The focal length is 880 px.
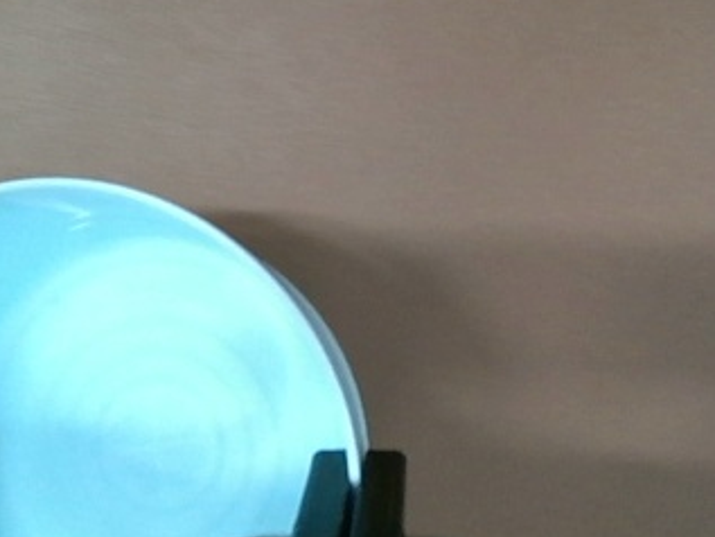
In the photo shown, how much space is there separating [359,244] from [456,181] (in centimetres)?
2.6

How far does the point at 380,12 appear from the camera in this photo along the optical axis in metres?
0.19

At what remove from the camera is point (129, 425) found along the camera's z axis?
197 mm

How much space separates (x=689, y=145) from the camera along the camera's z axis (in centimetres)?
19.2

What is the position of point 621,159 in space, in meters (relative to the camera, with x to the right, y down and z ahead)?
(0.060, -0.025, 0.193)

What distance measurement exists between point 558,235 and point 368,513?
8.5 cm

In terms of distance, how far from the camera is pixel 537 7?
0.628 feet

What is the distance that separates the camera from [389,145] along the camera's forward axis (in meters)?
0.20

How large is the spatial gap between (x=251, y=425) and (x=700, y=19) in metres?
0.14

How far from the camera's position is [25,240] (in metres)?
0.17

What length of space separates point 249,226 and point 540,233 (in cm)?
6.6

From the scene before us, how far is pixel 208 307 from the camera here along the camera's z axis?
19.1 cm

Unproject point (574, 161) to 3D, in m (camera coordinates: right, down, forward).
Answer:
(0.049, -0.024, 0.194)

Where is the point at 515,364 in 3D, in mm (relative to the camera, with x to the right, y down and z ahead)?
(36, 22, 200)

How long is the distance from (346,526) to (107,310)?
0.269ft

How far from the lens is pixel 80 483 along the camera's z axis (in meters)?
0.20

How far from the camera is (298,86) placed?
0.20 meters

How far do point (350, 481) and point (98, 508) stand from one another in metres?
0.07
